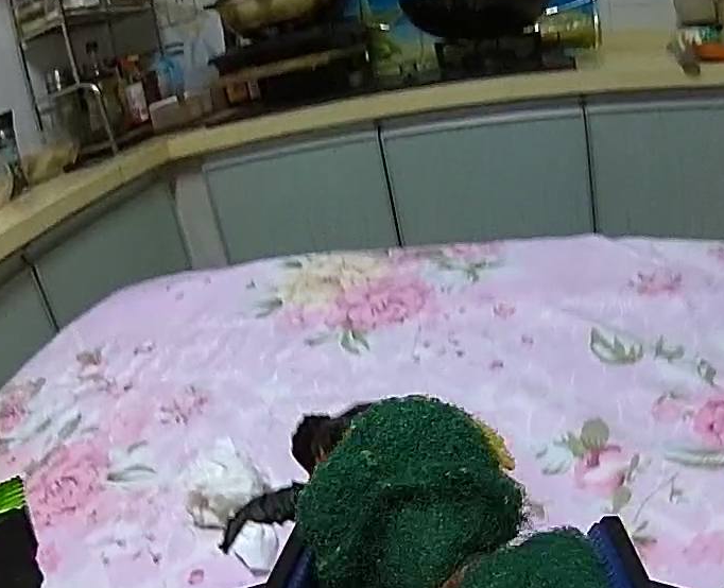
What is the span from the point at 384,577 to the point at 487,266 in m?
0.44

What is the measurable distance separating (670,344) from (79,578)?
14.45 inches

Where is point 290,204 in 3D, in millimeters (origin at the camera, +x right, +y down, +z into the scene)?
(-139, -172, 1244)

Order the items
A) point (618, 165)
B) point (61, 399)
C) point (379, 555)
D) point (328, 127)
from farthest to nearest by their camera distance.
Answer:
point (328, 127) > point (618, 165) > point (61, 399) > point (379, 555)

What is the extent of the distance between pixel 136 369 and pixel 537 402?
0.32 metres

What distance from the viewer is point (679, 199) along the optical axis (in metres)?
1.06

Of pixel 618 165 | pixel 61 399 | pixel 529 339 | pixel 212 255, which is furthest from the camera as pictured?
pixel 212 255

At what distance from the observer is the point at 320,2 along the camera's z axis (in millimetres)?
1296

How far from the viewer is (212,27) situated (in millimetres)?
1637

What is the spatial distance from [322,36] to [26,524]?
122.2 centimetres

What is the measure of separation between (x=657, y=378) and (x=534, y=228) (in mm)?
845

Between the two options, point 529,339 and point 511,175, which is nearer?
point 529,339

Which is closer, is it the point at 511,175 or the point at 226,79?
the point at 511,175

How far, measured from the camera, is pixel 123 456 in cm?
39.2

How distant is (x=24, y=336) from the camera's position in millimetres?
853

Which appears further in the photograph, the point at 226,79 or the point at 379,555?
the point at 226,79

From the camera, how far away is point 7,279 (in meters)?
0.83

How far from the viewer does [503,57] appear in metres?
1.29

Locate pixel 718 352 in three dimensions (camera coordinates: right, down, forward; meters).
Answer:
(0.213, 0.031, 0.350)

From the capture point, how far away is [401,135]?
3.747 feet

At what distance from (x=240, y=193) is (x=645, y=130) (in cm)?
75.9

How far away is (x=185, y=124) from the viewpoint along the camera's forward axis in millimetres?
1429

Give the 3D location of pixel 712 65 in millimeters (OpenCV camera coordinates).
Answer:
(577, -412, 953)
